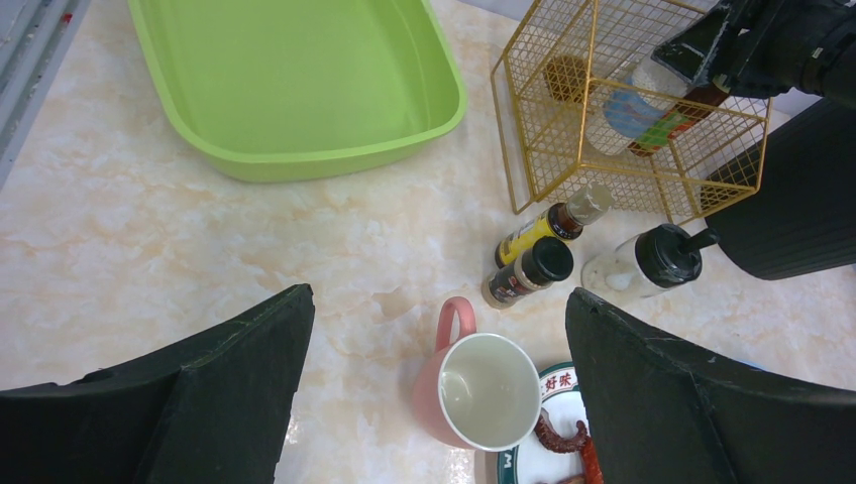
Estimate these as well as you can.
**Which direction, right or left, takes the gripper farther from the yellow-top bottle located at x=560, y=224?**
Left

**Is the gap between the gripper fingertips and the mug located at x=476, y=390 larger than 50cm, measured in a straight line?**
No

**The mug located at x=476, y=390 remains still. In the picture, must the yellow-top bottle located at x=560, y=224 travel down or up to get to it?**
Down

